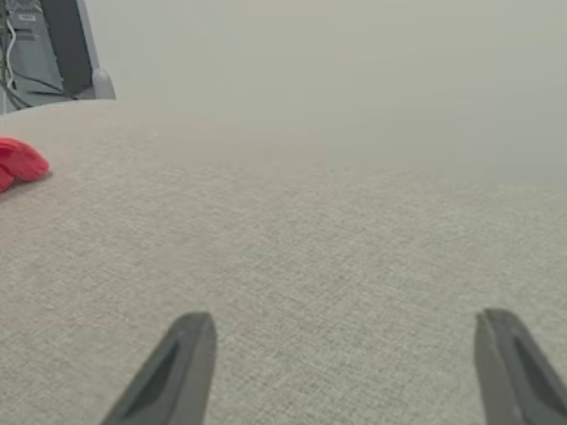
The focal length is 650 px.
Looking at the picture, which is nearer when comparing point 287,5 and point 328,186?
point 328,186

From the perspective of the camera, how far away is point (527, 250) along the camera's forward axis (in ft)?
0.853

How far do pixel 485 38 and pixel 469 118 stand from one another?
0.272ft

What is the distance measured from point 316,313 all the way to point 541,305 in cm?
8.0

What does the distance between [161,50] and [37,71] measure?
2.902 ft

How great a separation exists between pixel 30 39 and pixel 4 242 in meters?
1.572

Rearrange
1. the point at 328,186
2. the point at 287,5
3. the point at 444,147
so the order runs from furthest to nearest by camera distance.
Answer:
the point at 287,5 > the point at 444,147 > the point at 328,186

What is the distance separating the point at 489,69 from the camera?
63.8 cm

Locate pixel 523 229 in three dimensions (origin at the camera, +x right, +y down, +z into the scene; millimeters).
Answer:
(106, 7, 280)

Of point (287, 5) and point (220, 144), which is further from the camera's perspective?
point (287, 5)

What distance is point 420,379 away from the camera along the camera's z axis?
0.623 feet

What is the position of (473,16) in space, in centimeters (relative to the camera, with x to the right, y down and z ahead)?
(18.3, -18.9, 62.9)

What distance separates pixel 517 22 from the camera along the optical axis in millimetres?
602

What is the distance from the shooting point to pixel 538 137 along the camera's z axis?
0.627 metres

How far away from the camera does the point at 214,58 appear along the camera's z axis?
91.4 cm

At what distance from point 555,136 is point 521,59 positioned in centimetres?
8.0

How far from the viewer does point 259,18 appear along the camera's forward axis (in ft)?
2.705

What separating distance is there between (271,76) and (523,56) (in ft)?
1.118

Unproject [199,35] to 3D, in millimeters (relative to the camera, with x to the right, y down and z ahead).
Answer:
(-112, -238, 916)

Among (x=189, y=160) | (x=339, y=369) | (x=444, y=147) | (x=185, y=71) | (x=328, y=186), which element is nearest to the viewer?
(x=339, y=369)

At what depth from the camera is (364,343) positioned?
20.8 centimetres

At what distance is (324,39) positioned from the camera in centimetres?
76.9

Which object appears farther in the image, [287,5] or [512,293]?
[287,5]
